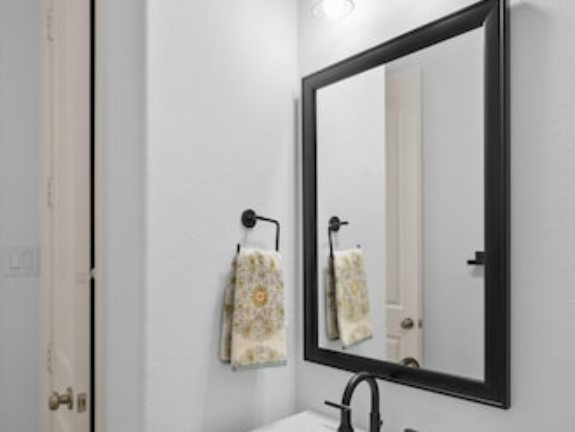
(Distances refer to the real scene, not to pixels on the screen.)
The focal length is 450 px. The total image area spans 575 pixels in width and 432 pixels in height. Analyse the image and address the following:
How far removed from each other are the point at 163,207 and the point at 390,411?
769 millimetres

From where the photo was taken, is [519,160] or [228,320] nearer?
[519,160]

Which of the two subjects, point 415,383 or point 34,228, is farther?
point 34,228

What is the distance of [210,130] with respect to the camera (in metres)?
1.15

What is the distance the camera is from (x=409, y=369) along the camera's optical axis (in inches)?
42.4

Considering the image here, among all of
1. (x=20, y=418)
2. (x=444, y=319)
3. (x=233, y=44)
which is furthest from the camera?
(x=20, y=418)

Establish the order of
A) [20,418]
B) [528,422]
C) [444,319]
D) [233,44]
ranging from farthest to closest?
[20,418] > [233,44] > [444,319] > [528,422]

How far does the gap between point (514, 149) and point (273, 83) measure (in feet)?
2.23

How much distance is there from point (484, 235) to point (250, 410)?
756 mm

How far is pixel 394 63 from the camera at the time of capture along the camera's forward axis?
1.17 metres

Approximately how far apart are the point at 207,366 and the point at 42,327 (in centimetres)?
86

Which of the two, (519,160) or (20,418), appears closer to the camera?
(519,160)

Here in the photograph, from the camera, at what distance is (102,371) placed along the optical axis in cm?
107

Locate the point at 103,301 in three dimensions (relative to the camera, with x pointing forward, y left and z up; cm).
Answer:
(108, 46, -22)

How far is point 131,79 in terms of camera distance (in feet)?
3.57

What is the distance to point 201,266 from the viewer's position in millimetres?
1105

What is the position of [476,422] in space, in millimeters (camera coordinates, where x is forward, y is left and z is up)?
(953, -414, -457)

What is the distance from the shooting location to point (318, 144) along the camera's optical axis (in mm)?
1329

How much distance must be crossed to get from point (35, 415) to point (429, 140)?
1.69 metres

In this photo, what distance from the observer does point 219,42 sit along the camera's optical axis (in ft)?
3.92

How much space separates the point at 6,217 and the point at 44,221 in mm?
184

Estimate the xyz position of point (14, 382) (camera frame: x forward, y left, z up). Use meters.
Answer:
(1.57, 1.02, -0.62)

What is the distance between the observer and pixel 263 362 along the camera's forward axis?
1.12m
